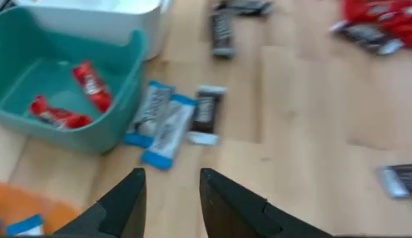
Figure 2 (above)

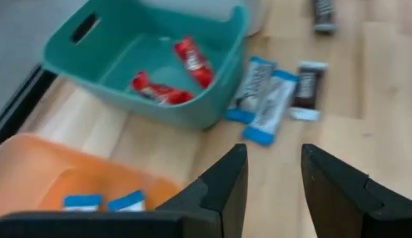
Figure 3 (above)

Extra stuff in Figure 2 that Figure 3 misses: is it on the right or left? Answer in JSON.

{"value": "right"}

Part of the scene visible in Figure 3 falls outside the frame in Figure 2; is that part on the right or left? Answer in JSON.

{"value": "left"}

